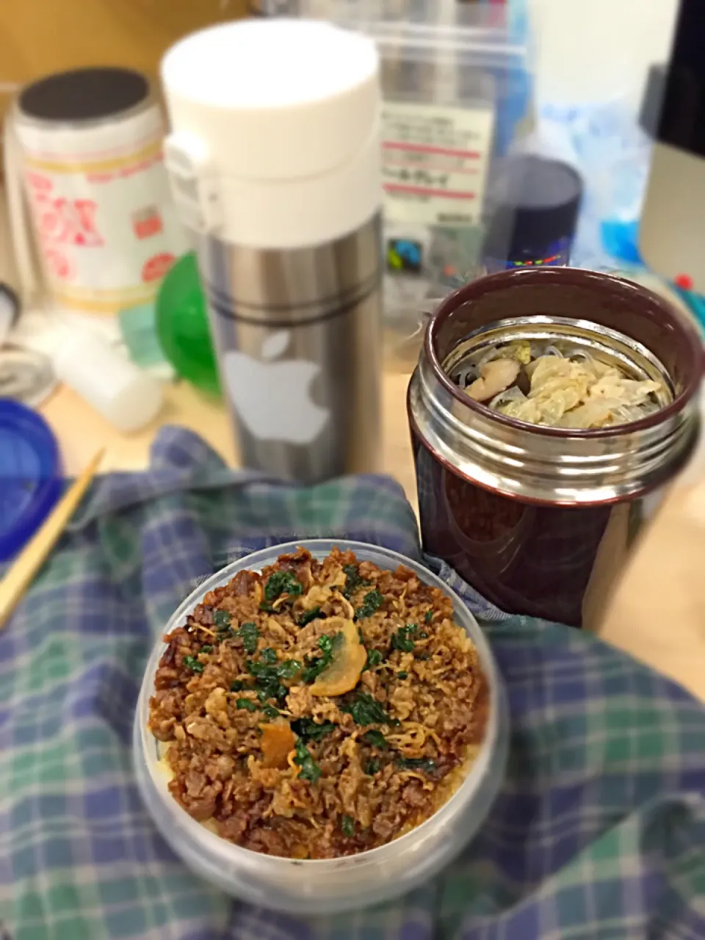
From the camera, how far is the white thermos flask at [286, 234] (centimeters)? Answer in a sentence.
Looking through the camera, the white thermos flask at [286, 234] is about 54.8 centimeters away.

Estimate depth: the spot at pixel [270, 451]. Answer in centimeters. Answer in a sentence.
The spot at pixel [270, 451] is at a depth of 62.4 centimeters.

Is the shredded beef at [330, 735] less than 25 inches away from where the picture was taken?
Yes.

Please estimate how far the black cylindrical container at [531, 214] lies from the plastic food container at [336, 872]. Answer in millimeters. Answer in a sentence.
Between the black cylindrical container at [531, 214] and the plastic food container at [336, 872], the distance is 315 millimeters.

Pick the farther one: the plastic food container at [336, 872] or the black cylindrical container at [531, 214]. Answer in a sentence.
Of the plastic food container at [336, 872] and the black cylindrical container at [531, 214], the one with the larger depth is the black cylindrical container.

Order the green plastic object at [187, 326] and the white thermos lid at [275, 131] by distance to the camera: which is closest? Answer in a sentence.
Of the two, the green plastic object at [187, 326] and the white thermos lid at [275, 131], the one nearest the camera is the white thermos lid.

